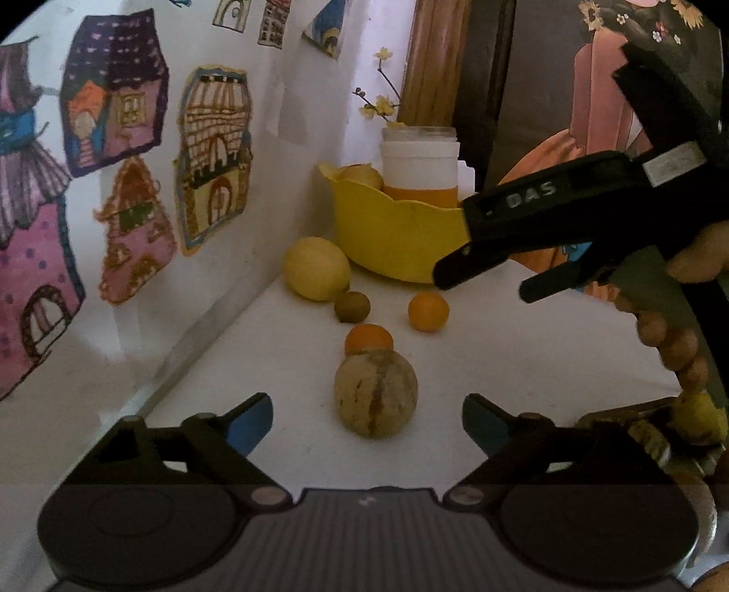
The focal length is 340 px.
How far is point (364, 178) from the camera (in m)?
0.340
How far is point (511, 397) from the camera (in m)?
0.230
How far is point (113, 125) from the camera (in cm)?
8.6
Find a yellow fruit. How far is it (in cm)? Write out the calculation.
Pixel: (317, 272)
Endpoints: (284, 258), (350, 280)
Apparent span = √((350 - 284)² + (280 - 258)²) = 70 px
Physical span ≈ 6.0 cm
Depth = focal length · physical span / apparent span = 340 · 6.0 / 70 = 29.1 cm
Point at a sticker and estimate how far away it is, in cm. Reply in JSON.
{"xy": [216, 107], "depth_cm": 14.7}
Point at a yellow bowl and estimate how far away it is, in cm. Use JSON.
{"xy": [396, 239], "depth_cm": 30.4}
